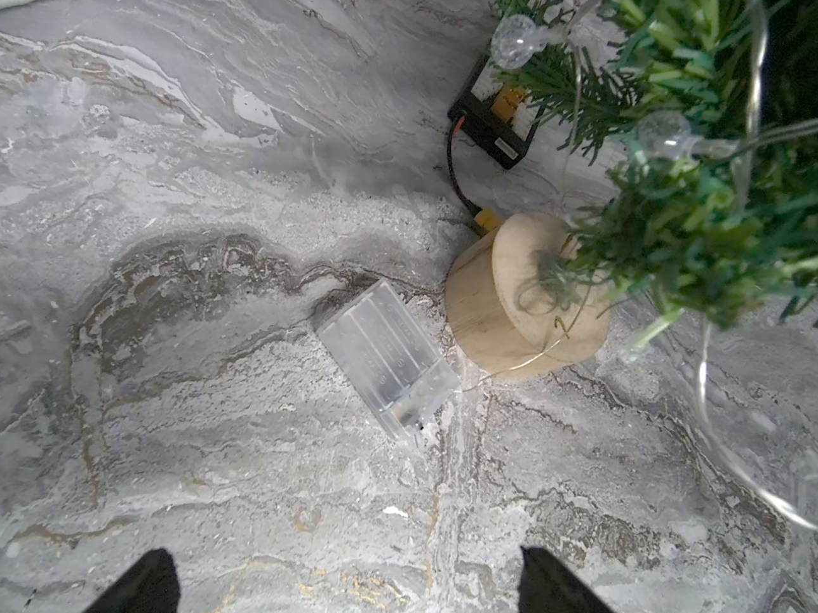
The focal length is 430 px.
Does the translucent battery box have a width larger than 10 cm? no
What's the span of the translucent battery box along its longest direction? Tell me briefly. I'd put the translucent battery box at 7.6 cm.
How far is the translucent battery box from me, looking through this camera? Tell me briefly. Close to 24.0 cm.
